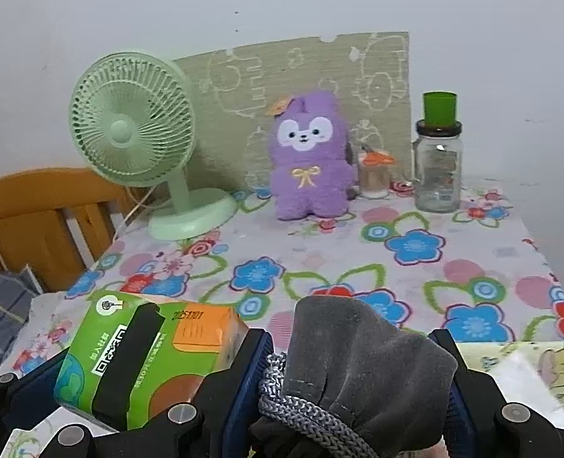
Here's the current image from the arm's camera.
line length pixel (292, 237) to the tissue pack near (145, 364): 18.3 in
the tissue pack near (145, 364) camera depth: 4.8 in
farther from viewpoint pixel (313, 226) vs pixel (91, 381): pixel (313, 226)
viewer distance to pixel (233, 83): 26.8 in
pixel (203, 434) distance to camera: 2.9 in
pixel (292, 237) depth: 22.9 in
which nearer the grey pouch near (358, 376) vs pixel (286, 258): the grey pouch near (358, 376)
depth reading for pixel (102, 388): 4.7 in
